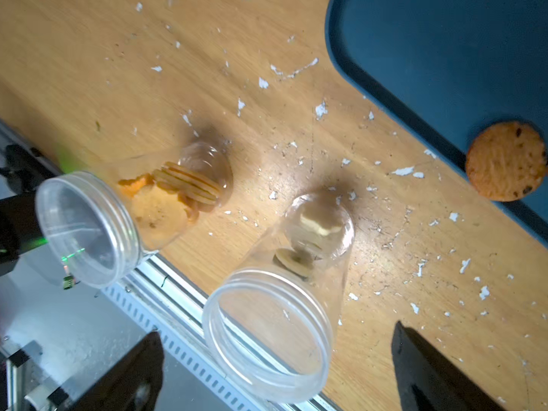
Q1. To centre the round brown cookie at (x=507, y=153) in the next shot, should the wrist yaw left or right?
(A) left (B) right
A1. B

Q2. Starting at the middle of the photo, does the path to the round brown cookie head towards or away from the left border?
(A) away from (B) towards
A2. A

Q3. To set a cup down as far from the blue tray at (x=454, y=47) as possible, which side of the image should it go on, right or left?
(A) left (B) right
A3. A

